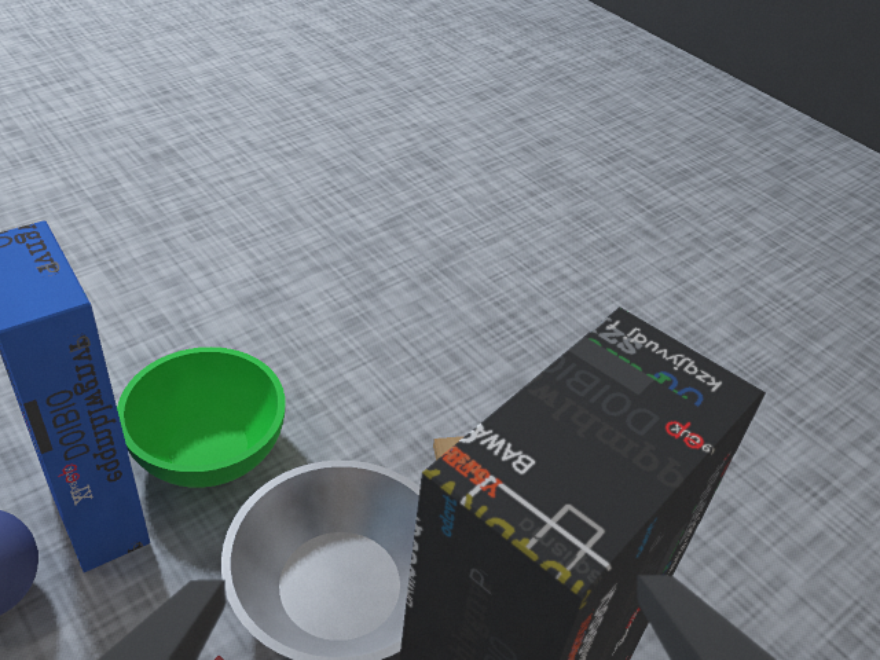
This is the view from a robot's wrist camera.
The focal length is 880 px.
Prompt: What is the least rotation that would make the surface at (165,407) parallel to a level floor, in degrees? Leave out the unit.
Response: 52

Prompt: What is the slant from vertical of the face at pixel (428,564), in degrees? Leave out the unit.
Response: 0

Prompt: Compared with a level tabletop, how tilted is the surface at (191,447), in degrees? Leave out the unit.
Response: 0

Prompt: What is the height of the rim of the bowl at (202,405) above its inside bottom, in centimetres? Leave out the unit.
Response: 3.4

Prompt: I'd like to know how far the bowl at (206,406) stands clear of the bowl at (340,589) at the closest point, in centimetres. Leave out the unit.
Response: 1.4

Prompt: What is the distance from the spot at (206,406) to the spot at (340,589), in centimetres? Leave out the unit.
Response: 13.6

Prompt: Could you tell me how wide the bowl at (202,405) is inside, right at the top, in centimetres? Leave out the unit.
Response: 7.8

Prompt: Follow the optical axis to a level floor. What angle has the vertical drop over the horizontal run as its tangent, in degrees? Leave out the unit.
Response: 43

